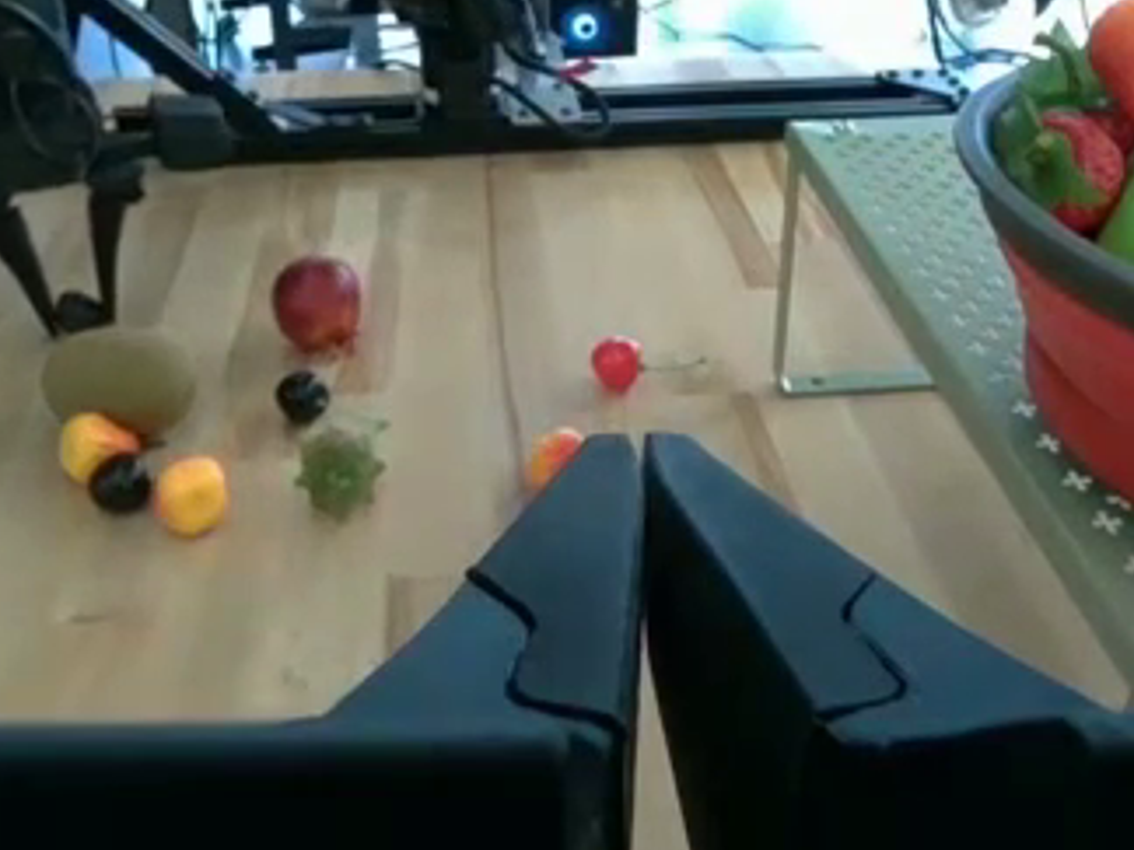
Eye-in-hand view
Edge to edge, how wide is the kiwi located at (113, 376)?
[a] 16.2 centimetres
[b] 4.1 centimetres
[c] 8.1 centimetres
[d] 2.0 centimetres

b

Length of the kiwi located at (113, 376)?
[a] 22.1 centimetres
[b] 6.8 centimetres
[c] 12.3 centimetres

b

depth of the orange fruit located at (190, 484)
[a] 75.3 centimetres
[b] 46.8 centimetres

b

